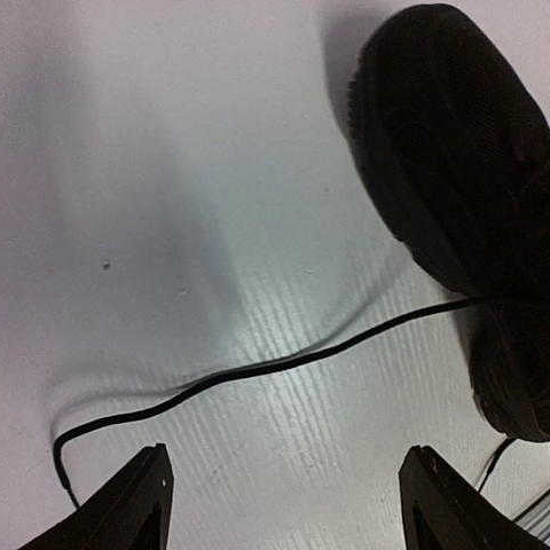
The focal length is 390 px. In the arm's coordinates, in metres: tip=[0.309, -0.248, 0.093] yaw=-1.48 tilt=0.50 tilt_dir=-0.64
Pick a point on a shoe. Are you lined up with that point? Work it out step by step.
Shoe: at (468, 177)
Where the gripper would land: (226, 363)
Error right in the picture ≈ 0.088 m
Error up in the picture ≈ 0.084 m
Picture right, in the arm's axes = (cos(yaw), sin(yaw)) = (cos(-1.48), sin(-1.48)) = (0.091, -0.996)
Picture up, in the arm's axes = (-sin(yaw), cos(yaw)) = (0.996, 0.091)
Move = error right * picture right + error up * picture up = 0.088 * (0.091, -0.996) + 0.084 * (0.996, 0.091) = (0.092, -0.080) m
Target = tip + move = (0.309, -0.248) + (0.092, -0.080) = (0.401, -0.328) m
Length of the move = sqrt(0.092^2 + (-0.080)^2) = 0.122 m
Lined up (within 0.02 m)? 0.122 >= 0.02, so no
